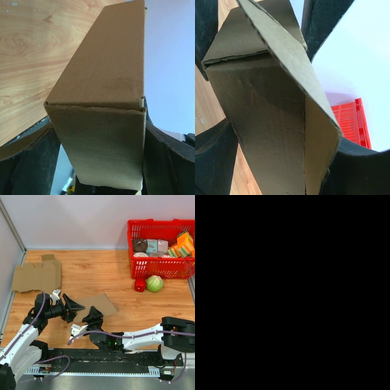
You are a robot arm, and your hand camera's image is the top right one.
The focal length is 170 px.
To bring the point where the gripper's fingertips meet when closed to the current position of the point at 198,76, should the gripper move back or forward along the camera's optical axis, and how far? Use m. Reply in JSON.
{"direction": "forward", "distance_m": 0.114}

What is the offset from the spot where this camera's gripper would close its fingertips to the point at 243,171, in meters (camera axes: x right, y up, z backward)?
(-0.075, -0.135, -0.197)

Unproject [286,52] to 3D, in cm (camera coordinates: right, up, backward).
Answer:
(-0.3, 1.8, -7.0)

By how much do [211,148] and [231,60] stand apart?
0.043 m

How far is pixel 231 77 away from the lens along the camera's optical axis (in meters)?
0.083

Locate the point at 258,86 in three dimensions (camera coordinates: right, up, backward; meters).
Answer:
(-0.017, 0.005, -0.085)

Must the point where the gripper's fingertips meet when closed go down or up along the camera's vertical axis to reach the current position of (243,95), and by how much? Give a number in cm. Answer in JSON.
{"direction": "up", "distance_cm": 1.8}

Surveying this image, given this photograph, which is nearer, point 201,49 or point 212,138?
point 212,138

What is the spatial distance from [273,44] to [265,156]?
8.0 centimetres

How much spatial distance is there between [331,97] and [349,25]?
27.6 centimetres

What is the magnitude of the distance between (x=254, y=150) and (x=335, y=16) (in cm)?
9.3

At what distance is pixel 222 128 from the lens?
101mm

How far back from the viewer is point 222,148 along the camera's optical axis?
93 mm

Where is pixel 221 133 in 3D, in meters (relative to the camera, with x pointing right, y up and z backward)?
(-0.040, -0.020, -0.094)

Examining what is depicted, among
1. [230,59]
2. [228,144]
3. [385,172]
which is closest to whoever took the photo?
[385,172]

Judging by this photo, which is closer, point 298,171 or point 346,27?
point 298,171

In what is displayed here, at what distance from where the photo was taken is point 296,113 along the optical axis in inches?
3.59

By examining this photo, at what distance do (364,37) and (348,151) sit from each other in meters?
0.646

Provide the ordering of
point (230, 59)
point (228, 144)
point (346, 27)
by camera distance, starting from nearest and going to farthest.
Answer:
point (230, 59) → point (228, 144) → point (346, 27)

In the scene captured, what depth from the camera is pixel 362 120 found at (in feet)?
1.734

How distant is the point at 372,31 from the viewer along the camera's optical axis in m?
0.623

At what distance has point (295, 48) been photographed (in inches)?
3.09

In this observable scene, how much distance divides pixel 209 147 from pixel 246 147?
4.3 centimetres

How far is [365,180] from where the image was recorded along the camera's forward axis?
2.20 inches

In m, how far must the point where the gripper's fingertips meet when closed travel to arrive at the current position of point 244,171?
0.253

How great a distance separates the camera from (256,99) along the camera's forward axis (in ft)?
0.295

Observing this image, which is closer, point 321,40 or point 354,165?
point 354,165
